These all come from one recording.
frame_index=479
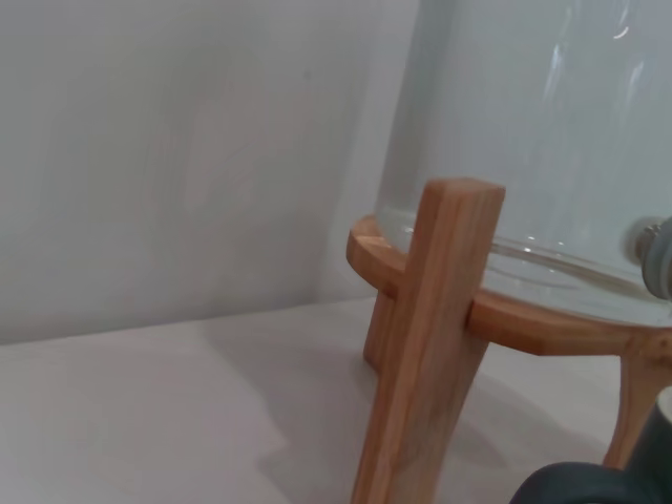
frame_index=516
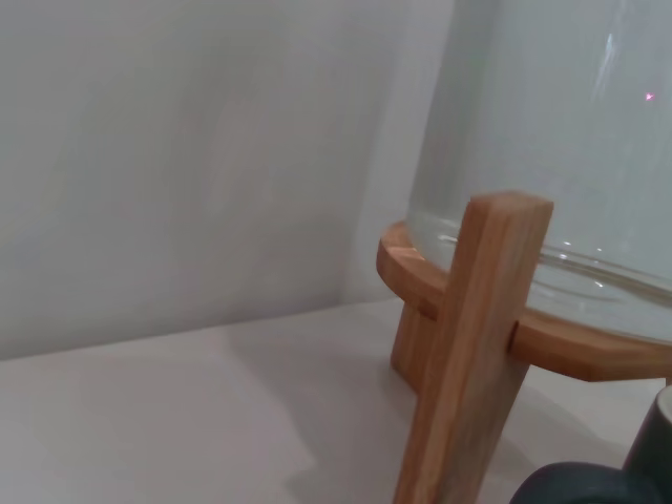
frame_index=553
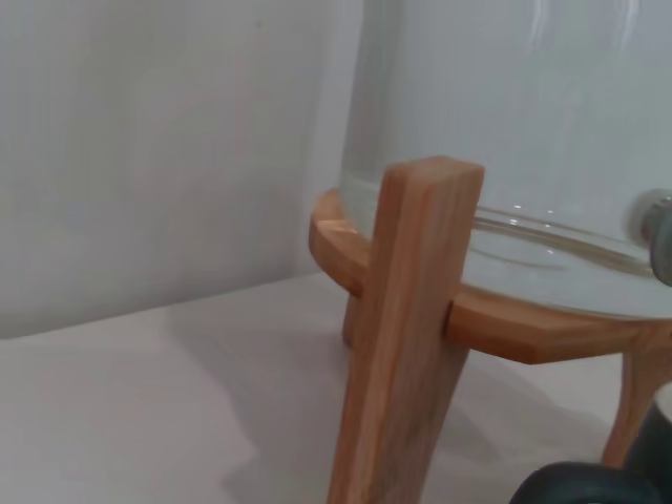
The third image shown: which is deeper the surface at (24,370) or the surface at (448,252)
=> surface at (24,370)
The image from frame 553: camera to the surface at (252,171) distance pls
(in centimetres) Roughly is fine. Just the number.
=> 40
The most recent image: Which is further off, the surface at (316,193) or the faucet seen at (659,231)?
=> surface at (316,193)
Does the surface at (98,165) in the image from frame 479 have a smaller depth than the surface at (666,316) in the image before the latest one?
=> nope
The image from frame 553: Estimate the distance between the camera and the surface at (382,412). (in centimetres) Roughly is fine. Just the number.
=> 18
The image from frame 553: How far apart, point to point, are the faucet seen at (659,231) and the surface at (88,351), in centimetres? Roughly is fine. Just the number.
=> 26
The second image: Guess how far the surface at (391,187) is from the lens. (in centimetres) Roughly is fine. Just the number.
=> 47
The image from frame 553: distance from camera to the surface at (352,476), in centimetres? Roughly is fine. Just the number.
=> 19
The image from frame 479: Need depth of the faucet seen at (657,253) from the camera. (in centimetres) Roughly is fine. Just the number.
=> 22
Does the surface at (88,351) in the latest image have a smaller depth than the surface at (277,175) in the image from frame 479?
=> yep
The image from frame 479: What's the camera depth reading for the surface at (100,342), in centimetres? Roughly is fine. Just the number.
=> 36
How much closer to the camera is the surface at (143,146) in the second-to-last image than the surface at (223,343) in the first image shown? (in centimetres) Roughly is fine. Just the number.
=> 5
